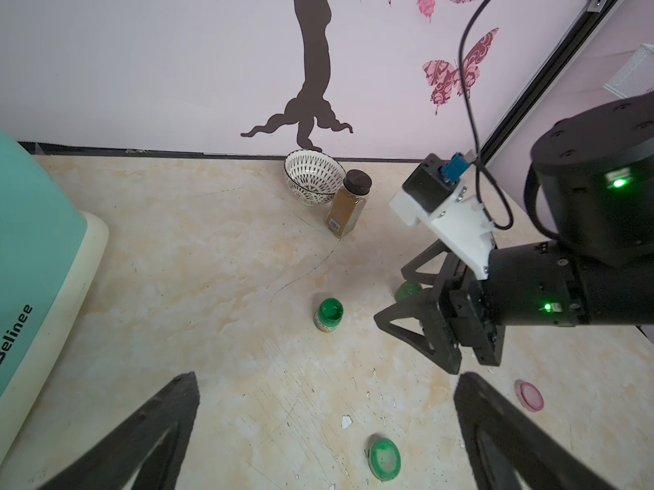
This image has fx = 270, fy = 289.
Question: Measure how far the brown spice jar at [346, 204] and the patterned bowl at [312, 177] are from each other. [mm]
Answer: Looks like 126 mm.

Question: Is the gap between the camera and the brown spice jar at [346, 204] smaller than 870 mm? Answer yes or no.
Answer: Yes

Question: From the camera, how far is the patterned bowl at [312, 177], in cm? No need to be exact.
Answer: 52 cm.

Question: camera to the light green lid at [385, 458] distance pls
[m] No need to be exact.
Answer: That's 0.29 m.

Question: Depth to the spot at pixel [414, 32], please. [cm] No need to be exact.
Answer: I'd say 51 cm.

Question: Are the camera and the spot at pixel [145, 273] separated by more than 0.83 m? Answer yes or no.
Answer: No

